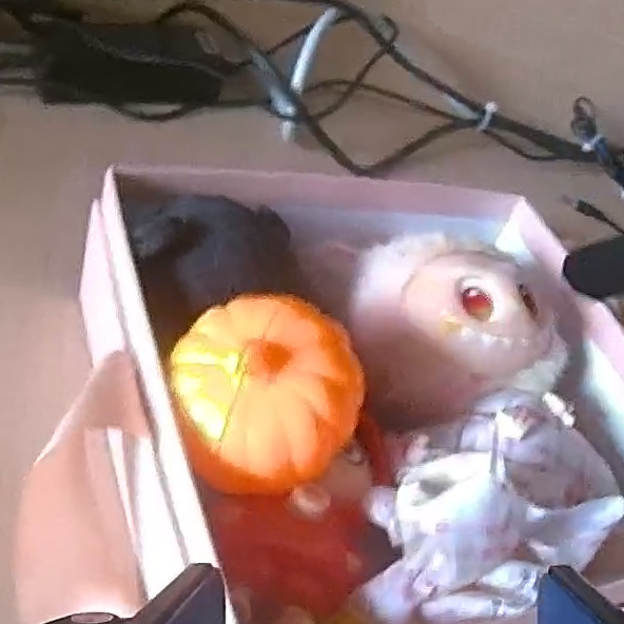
Q: When a scanner sweeps this picture from top to bottom, does it reach the dark plush toy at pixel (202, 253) earlier than the orange pumpkin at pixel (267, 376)?
1: yes 2: no
A: 1: yes
Q: Suppose a half-photo thumbnail must exclude the dark plush toy. Which half, left or right, should it show?
1: right 2: left
A: 1: right
